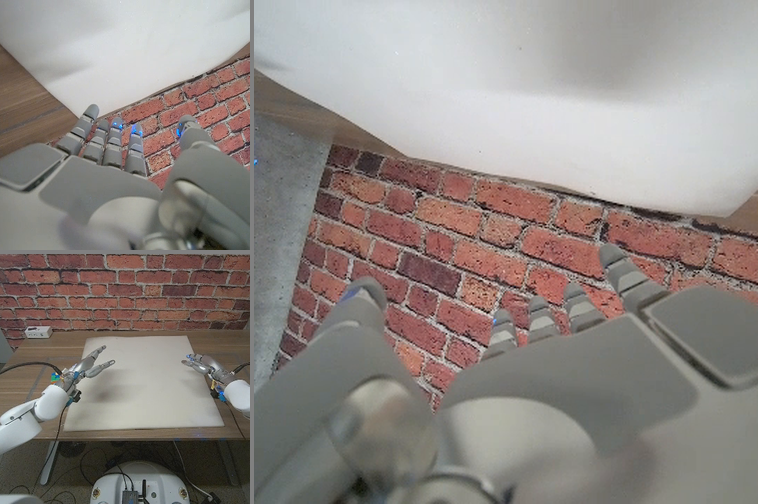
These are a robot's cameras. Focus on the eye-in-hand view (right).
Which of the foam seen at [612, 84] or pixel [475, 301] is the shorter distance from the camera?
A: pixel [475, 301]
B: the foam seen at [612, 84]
B

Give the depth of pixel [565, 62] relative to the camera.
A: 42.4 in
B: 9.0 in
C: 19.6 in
B

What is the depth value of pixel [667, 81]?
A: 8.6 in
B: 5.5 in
A

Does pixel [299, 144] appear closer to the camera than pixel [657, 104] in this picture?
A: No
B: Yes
A

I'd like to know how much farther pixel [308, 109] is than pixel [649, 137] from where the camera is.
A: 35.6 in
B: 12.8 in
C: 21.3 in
B

